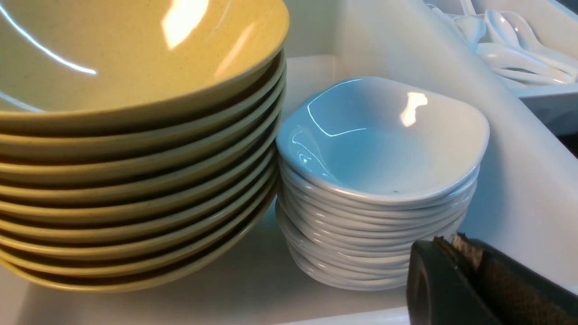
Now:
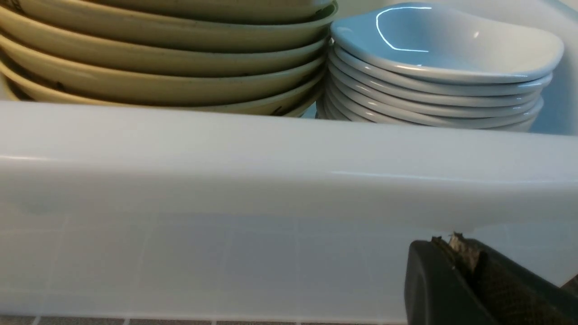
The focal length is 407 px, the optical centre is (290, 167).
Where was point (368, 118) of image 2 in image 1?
[322, 226]
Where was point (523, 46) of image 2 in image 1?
[456, 124]
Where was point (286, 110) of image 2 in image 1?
[249, 221]
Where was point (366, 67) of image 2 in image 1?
[312, 187]
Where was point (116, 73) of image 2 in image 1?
[88, 251]
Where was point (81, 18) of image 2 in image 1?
[47, 219]
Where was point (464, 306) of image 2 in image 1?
on the gripper
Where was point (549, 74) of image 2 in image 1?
[474, 172]
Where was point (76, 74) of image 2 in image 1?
[53, 255]
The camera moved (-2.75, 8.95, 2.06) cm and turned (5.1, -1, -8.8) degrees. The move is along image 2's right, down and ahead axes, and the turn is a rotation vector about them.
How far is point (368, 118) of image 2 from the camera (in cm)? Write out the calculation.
Same point in image 1: (322, 226)
Lens distortion: small
Corrected for the turn = (322, 226) rotated by (-5.1, 1, 8.8) degrees = (317, 268)
Shift in y = 268 − 118 = 150 px
Pixels from centre = 268 − 167 = 101 px
Depth = (focal length × move down − pixels from centre × move ahead) / shift = (407 × 8.95 − 101 × 2.06) / 150 = (3642.65 − 208.06) / 150 = 3434.59 / 150 = 22.9 cm
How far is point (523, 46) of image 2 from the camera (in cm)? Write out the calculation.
Same point in image 1: (456, 124)
Lens distortion: small
Corrected for the turn = (456, 124) rotated by (-5.1, 1, 8.8) degrees = (466, 187)
Shift in y = 187 − 46 = 141 px
Pixels from centre = 187 − 167 = 20 px
Depth = (focal length × move down − pixels from centre × move ahead) / shift = (407 × 8.95 − 20 × 2.06) / 141 = (3642.65 − 41.2) / 141 = 3601.45 / 141 = 25.5 cm
